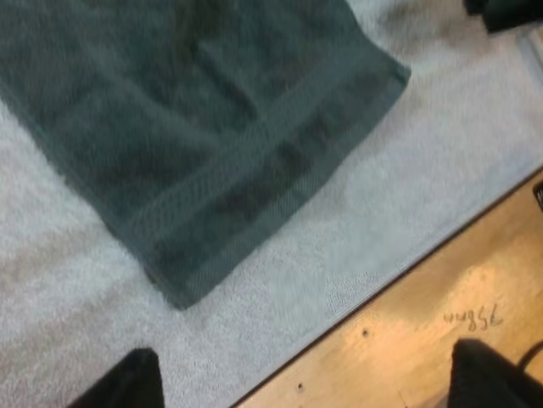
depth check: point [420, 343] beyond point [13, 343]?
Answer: Yes
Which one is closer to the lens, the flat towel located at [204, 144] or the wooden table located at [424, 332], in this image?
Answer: flat towel
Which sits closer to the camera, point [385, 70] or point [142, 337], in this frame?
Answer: point [142, 337]
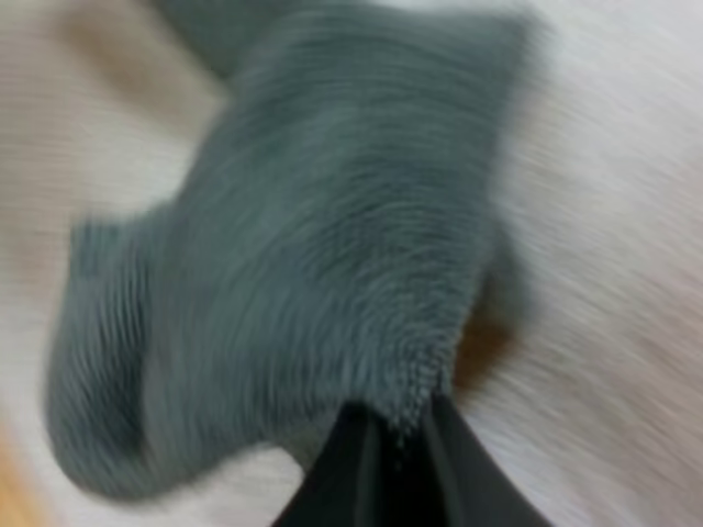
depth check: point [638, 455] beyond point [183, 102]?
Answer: No
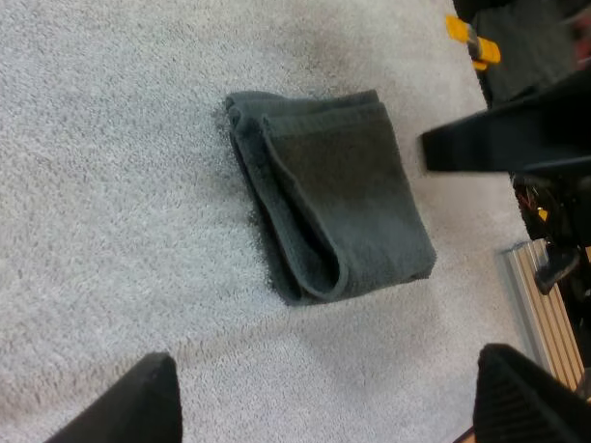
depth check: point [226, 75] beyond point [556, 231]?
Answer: No
